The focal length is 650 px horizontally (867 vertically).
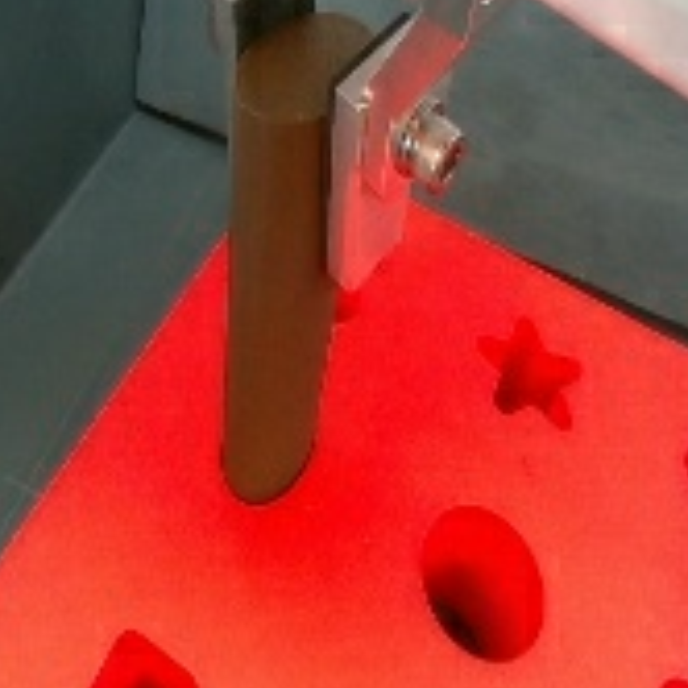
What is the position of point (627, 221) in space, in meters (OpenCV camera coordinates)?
(0.134, -0.044, 0.319)

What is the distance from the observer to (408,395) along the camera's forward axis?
21.6cm

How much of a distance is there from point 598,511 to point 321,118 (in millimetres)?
140

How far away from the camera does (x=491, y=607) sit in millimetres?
209

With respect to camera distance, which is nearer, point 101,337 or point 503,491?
point 503,491

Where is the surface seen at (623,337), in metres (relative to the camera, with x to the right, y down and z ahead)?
(0.102, -0.002, 0.247)

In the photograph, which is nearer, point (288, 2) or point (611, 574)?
point (288, 2)

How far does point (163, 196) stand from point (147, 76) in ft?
0.211

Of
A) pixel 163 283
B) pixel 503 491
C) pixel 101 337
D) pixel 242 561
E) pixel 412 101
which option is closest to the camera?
pixel 412 101

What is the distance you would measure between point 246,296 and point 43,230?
0.646 ft

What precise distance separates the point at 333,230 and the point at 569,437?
0.125m

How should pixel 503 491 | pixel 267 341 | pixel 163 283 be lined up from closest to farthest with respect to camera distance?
pixel 267 341 → pixel 503 491 → pixel 163 283

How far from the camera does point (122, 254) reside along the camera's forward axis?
0.967 ft

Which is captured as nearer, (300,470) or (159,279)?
(300,470)

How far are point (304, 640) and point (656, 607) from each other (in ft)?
0.332

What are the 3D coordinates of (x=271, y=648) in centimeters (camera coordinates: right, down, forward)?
(-1.9, 5.9, 16.7)

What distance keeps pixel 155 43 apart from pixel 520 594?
0.279 metres

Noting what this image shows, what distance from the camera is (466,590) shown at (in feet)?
0.698

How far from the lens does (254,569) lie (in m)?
0.176

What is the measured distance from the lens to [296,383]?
0.521 feet

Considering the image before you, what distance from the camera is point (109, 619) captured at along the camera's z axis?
16.3 centimetres

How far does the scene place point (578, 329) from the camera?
0.803 ft

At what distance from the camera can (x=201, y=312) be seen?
21.9cm
